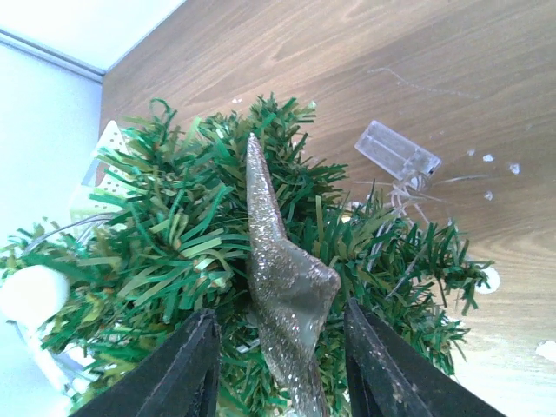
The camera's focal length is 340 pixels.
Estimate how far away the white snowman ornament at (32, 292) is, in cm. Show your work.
Real span ≈ 1.6 cm
Opposite edges: (16, 272), (51, 316)
Span in pixels = sqrt((51 - 16)^2 + (316 - 272)^2) = 56 px
Distance = focal length * real span / span in pixels = 340 * 1.6 / 56 = 9.7 cm
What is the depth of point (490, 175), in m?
0.272
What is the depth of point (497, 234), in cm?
26.4
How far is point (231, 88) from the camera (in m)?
0.499
